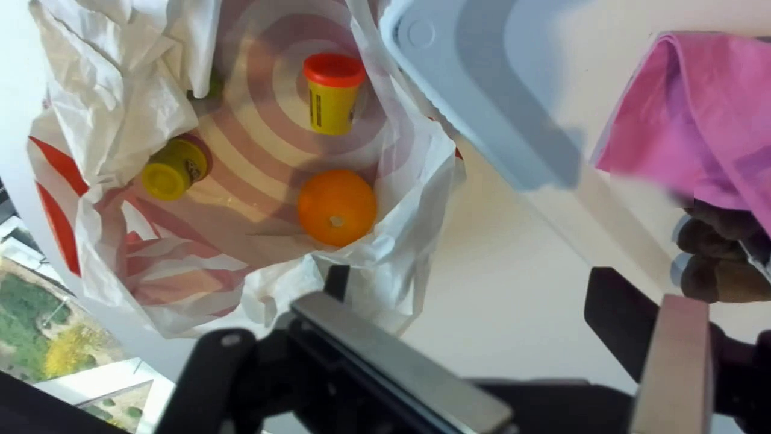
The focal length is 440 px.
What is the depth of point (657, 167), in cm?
25.5
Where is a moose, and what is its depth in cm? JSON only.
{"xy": [714, 279], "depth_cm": 27.4}
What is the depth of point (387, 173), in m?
0.434
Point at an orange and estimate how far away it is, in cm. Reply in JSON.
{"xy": [337, 204], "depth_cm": 41.2}
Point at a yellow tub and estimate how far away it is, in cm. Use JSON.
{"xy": [171, 171], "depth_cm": 38.9}
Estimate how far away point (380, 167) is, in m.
0.436
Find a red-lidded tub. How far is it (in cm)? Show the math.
Pixel: (333, 105)
Edge pixels: (334, 53), (334, 135)
Span in pixels = 135 - 53 = 82 px
True span ≈ 6.9 cm
Depth = focal length * true span / span in pixels = 440 * 6.9 / 82 = 37.0 cm
